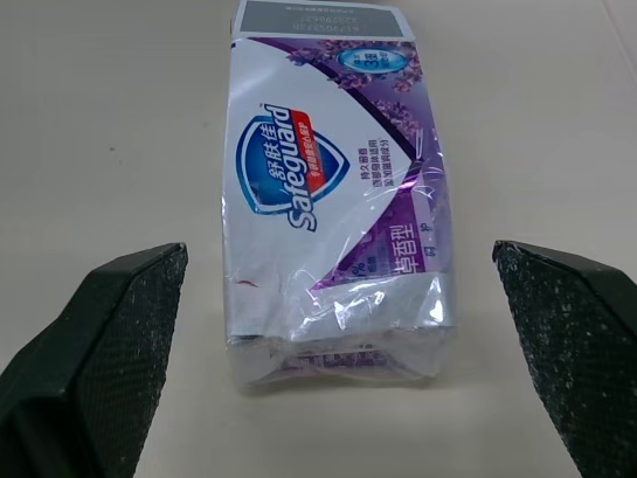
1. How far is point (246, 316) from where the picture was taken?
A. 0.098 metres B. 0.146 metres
A.
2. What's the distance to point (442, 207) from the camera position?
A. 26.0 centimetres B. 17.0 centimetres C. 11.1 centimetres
C.
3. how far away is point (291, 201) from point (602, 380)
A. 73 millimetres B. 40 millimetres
A.
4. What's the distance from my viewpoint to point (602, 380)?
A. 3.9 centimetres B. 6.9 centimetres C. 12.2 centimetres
B.
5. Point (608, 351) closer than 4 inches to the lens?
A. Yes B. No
A.
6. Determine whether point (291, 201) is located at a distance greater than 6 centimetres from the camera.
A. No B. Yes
B.
